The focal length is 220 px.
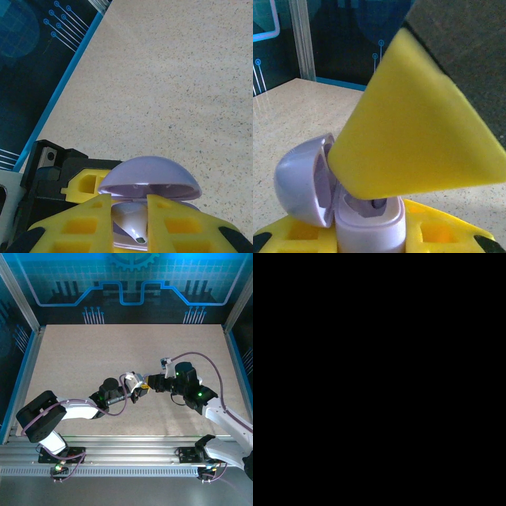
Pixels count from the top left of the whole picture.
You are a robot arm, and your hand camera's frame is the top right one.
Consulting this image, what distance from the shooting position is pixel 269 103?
1.867 ft

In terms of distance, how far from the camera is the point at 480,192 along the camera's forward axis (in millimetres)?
334

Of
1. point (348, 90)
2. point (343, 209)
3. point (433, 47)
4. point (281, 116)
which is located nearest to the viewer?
point (433, 47)

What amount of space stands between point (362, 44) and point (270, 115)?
1.087 ft

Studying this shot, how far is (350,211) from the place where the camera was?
2.35 inches

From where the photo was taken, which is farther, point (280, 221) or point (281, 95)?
point (281, 95)

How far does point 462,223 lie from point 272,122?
50.5cm

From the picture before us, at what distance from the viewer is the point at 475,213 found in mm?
302

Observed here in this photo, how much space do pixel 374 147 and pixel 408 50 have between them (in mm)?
22

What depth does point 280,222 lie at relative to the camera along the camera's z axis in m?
0.066

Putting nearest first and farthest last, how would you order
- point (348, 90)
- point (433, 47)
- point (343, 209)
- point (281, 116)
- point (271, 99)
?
point (433, 47) → point (343, 209) → point (281, 116) → point (271, 99) → point (348, 90)

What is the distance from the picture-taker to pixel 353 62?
0.693 meters

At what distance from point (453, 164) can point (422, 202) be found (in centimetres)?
29.2

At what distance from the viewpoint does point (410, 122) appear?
44 mm

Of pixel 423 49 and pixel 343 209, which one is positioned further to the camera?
pixel 343 209

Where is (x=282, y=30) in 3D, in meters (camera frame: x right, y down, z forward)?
(-0.293, -0.291, 0.653)

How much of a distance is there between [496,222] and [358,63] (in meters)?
0.555

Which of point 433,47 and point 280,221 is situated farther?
point 280,221

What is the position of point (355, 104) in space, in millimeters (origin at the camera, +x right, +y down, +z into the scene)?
(-63, -58, 576)

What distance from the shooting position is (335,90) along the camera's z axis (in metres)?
0.652

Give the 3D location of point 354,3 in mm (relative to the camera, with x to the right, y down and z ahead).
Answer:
(-71, -340, 606)

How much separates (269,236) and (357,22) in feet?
2.153

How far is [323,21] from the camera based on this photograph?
0.668m
